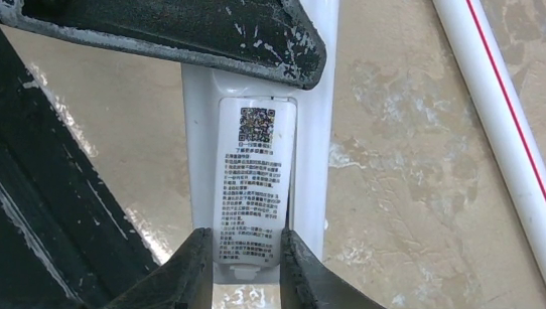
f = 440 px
**Judging from the image, how far is the surface at (245, 37) from the surface at (161, 210)?**
7.8 inches

**How far is the surface at (102, 122) away from the surface at (315, 97)?**
7.7 inches

**The surface at (62, 27) is how far from the surface at (349, 278)?**
9.9 inches

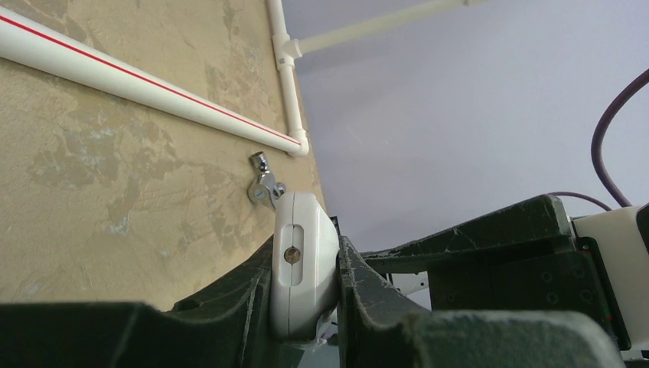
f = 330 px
**Judging from the image, how far is the surface at (25, 157) from the surface at (132, 228)?**
3.2 inches

**How far is the surface at (80, 289) away from the surface at (539, 232)?**
10.2 inches

**The surface at (357, 52) is how far from the surface at (521, 113)?**
15.5 inches

